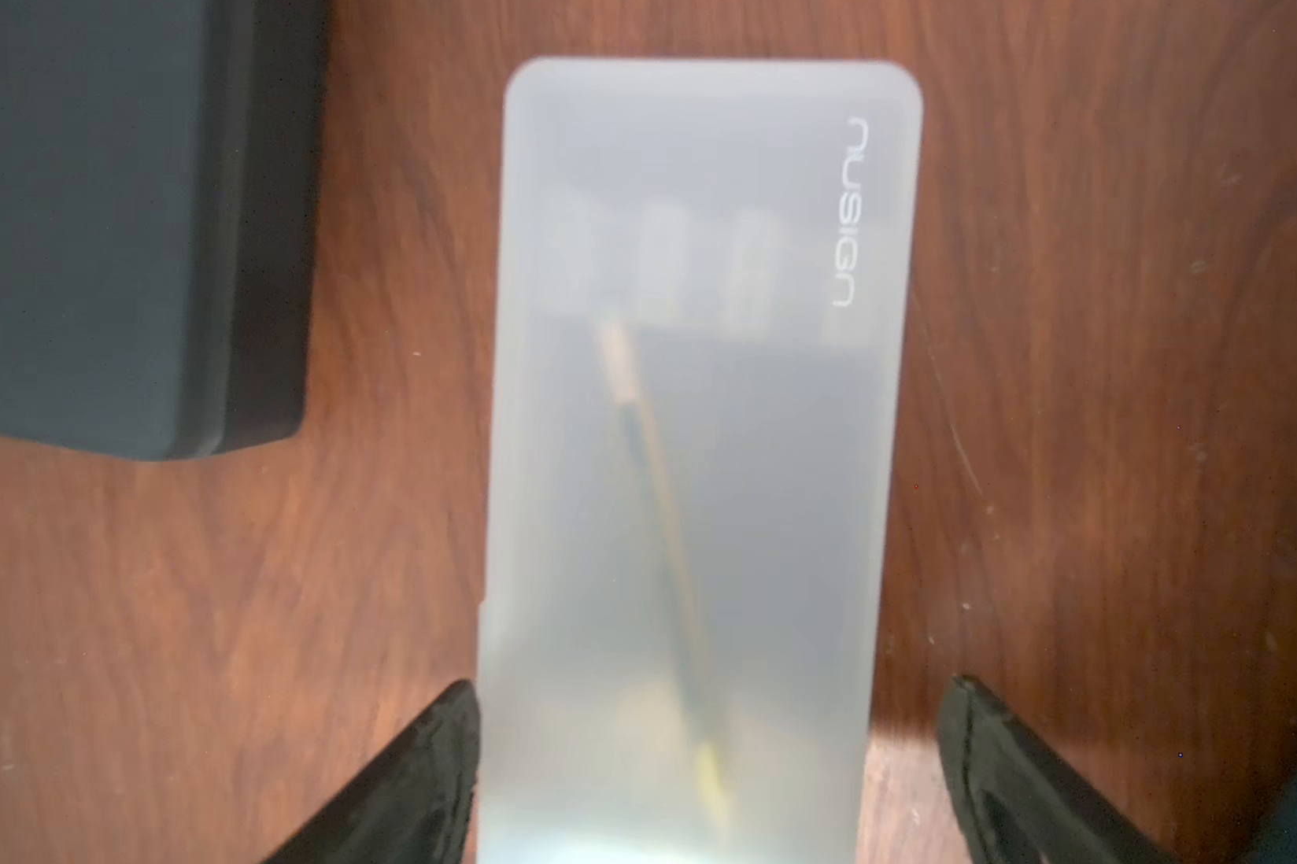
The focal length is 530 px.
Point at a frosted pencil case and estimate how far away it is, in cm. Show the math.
Position in the image: (698, 436)
Opposite edges: (490, 467), (888, 486)
Apparent size = sqrt((888 - 490)**2 + (486 - 467)**2) = 398 px
Real size ~ 8.4 cm
Distance = focal length * real size / apparent size = 530 * 8.4 / 398 = 11.2 cm
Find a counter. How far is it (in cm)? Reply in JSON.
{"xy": [1131, 274], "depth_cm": 10.6}
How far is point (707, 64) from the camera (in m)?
0.104
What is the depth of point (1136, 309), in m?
0.106
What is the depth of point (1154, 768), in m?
0.109
